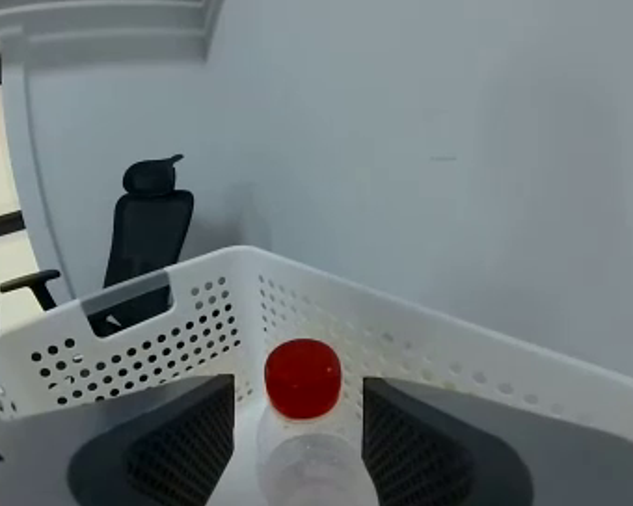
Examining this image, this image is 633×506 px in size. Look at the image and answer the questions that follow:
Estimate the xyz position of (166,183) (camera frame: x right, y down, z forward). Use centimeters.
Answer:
(-56.1, -25.8, 95.3)

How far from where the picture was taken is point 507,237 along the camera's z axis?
530mm

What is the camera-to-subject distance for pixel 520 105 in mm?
430

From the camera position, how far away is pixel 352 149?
0.765 meters

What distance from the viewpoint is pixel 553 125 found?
15.75 inches

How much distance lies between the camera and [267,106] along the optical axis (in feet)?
3.254

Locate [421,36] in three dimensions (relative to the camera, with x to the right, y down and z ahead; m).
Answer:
(0.244, -0.483, 0.515)

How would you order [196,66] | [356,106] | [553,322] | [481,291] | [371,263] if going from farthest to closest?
1. [196,66]
2. [371,263]
3. [356,106]
4. [481,291]
5. [553,322]

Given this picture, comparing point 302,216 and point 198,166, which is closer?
point 302,216

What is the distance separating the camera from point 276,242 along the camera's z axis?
1200 millimetres

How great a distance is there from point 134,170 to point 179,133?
1.305 ft

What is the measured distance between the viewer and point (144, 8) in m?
0.983

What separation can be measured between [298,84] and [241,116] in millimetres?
419

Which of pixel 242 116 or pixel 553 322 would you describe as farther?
pixel 242 116

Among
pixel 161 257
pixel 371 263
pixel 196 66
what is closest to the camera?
pixel 371 263

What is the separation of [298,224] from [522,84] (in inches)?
31.88

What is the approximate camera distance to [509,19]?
0.378 metres

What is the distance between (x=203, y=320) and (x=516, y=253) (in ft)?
1.939

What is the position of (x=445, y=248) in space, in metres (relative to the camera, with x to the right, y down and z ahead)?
(0.310, -0.009, 0.646)

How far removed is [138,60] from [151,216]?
850 mm

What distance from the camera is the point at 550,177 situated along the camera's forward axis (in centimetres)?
43.6

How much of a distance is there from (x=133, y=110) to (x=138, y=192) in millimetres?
476

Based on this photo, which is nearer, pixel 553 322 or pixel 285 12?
pixel 553 322
